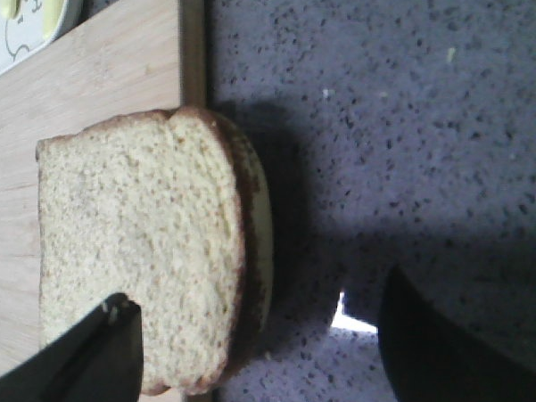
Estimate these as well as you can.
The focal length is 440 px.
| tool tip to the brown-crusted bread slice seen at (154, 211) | 0.072 m |
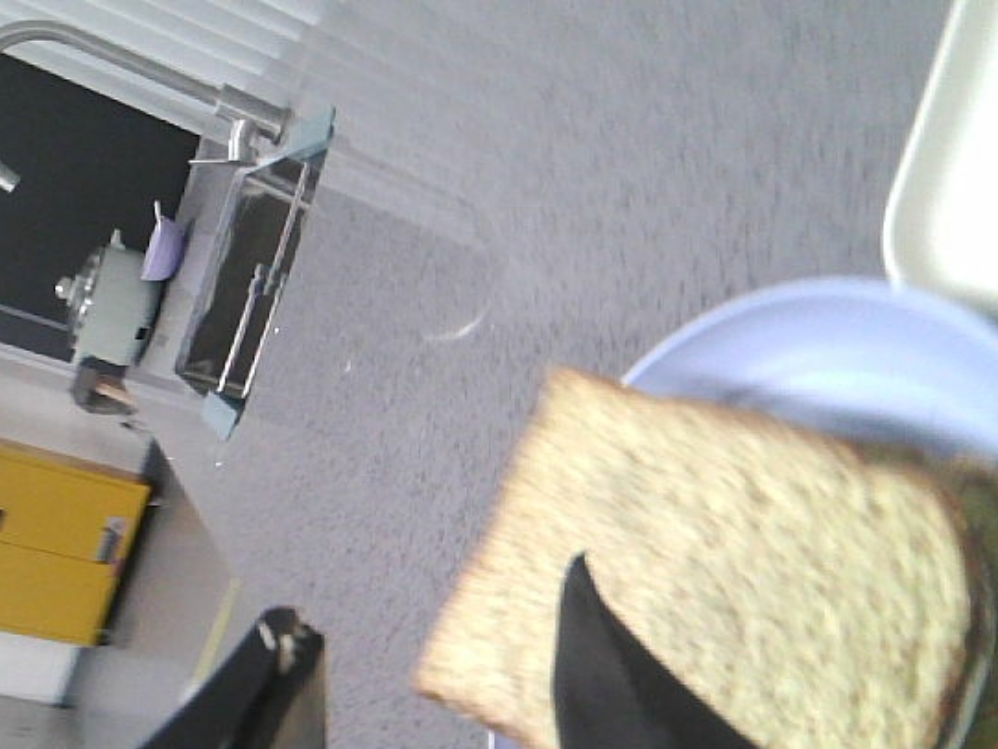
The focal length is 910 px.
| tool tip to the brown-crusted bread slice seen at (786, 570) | 0.130 m |
